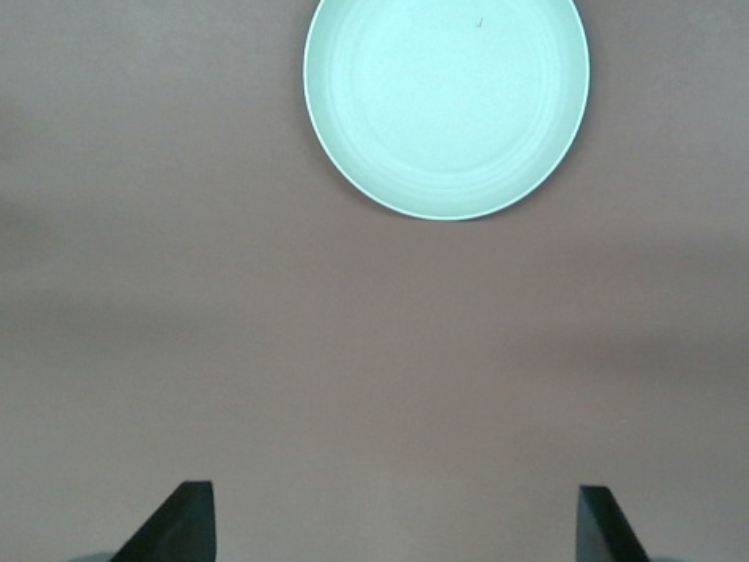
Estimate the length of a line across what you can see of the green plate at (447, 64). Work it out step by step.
Real size ≈ 22.5 cm
Edges: (305, 70), (588, 70)
Size in pixels = 588 - 305 = 283 px
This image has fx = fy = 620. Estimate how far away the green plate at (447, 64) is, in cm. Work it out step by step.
Depth = focal length * real size / size in pixels = 620 * 22.5 / 283 = 49.3 cm
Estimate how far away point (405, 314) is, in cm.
56.4
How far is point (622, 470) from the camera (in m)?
0.601
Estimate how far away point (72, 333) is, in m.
0.578
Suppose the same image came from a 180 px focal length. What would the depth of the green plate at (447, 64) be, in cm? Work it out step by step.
Depth = focal length * real size / size in pixels = 180 * 22.5 / 283 = 14.3 cm
